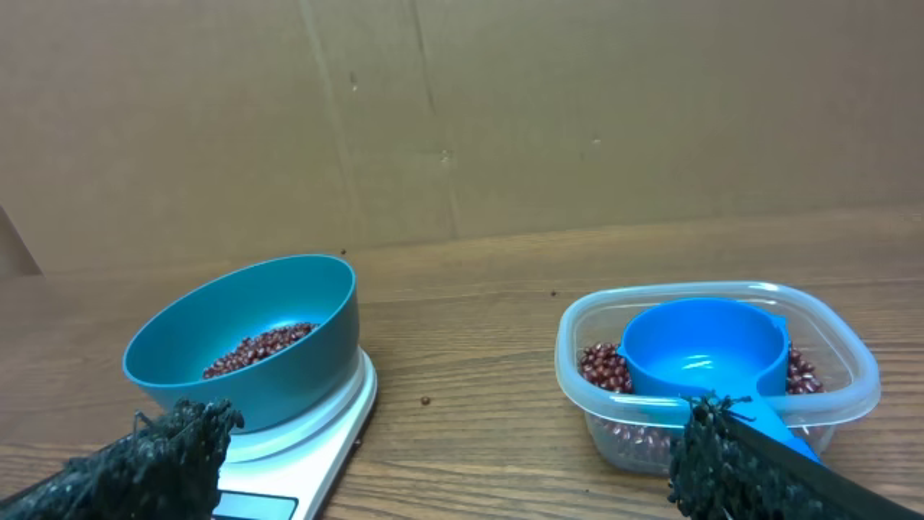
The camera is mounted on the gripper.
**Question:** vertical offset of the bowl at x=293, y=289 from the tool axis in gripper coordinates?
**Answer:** 5.2 inches down.

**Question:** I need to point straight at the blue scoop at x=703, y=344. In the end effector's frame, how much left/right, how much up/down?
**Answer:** 6.3 inches right and 4.2 inches down.

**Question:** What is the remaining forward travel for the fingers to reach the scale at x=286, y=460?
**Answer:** 6.1 inches.

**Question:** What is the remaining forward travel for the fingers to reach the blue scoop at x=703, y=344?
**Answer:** 7.3 inches.

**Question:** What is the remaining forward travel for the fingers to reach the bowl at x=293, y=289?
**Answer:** 11.9 inches.

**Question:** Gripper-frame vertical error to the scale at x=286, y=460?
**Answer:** 7.1 inches down.

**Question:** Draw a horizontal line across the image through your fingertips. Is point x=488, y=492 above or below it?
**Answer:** Below.

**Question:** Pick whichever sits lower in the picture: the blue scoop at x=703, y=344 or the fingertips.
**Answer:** The fingertips.

